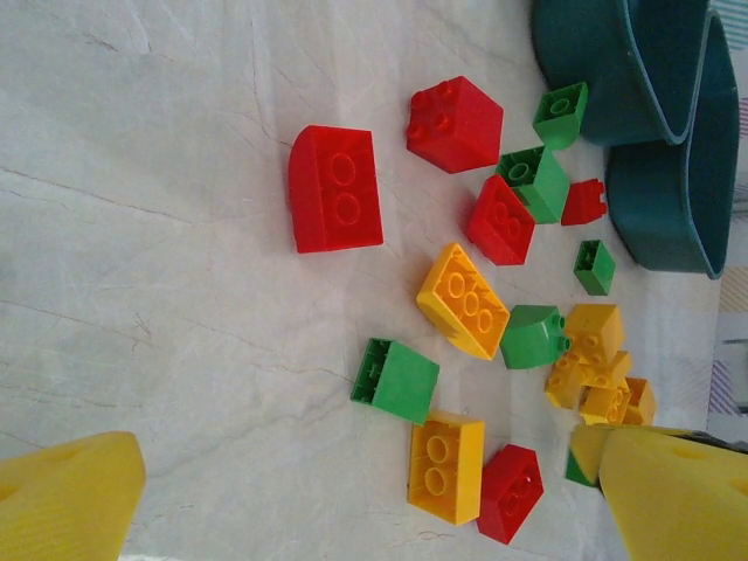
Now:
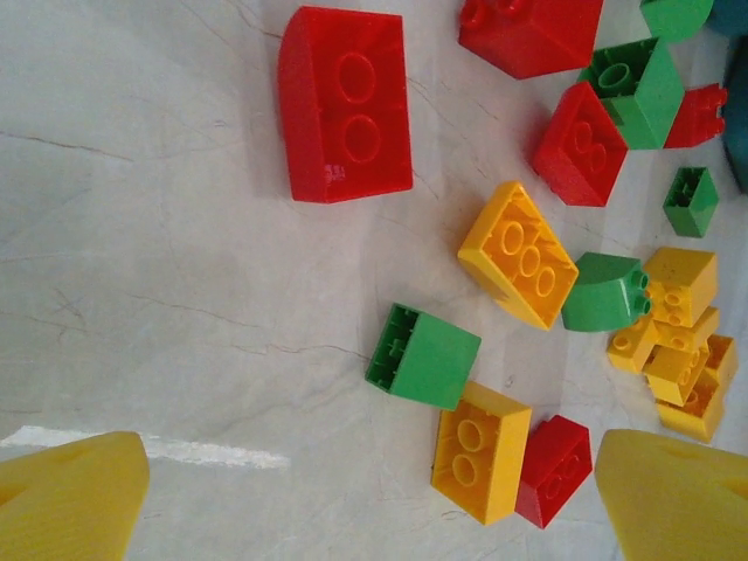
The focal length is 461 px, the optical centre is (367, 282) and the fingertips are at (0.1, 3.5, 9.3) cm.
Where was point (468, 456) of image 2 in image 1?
[437, 468]
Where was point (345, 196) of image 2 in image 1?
[338, 247]
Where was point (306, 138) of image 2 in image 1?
[310, 207]
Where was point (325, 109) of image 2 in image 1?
[324, 188]
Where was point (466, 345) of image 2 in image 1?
[428, 369]
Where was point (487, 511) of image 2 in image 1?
[457, 511]
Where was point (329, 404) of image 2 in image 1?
[323, 419]
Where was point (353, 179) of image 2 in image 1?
[342, 235]
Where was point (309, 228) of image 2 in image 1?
[307, 275]
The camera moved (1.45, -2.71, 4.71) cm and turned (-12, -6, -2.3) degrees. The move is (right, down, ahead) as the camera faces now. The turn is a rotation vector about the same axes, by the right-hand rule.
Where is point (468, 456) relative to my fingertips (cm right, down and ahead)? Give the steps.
Same point in image 1: (437, 468)
Lens distortion: small
Without the rotation = (437, 468) rotated by (12, 6, 2.3) degrees = (476, 369)
Parallax in y = 369 − 456 = -87 px
Pixels from centre = 369 − 282 = 87 px
Depth = (focal length × move down − pixels from centre × move ahead) ÷ parallax = (461 × (-2.71) − 87 × 4.71) ÷ (-87) = (-1249.31 − 409.77) ÷ (-87) = -1659.08 ÷ (-87) = 19.1 cm
Right of the camera = (x − centre x) × depth ÷ focal length = (468 − 367) × 19.1 ÷ 461 = 4.2 cm
Down from the camera = (y − centre y) × depth ÷ focal length = (456 − 282) × 19.1 ÷ 461 = 7.2 cm
From the fingertips = (right, down, depth) − fingertips = (4.2, 7.2, 19.1) − (0.1, 3.5, 9.3) = (4.1, 3.7, 9.8) cm
Would closing now pinch that exact spot? no
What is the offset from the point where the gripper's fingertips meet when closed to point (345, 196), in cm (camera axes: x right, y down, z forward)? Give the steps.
Same point in image 1: (338, 247)
Lens distortion: small
Without the rotation = (338, 247) rotated by (12, 6, 2.3) degrees = (390, 147)
Parallax in y = 147 − 196 = -49 px
Pixels from centre = 147 − 282 = -135 px
Depth = (focal length × move down − pixels from centre × move ahead) ÷ parallax = (461 × (-2.71) − (-135) × 4.71) ÷ (-49) = (-1249.31 − (-635.85)) ÷ (-49) = -613.46 ÷ (-49) = 12.5 cm
Right of the camera = (x − centre x) × depth ÷ focal length = (345 − 367) × 12.5 ÷ 461 = -0.6 cm
Down from the camera = (y − centre y) × depth ÷ focal length = (196 − 282) × 12.5 ÷ 461 = -2.3 cm
From the fingertips = (right, down, depth) − fingertips = (-0.6, -2.3, 12.5) − (0.1, 3.5, 9.3) = (-0.7, -5.8, 3.2) cm
Would closing now pinch that exact spot? no
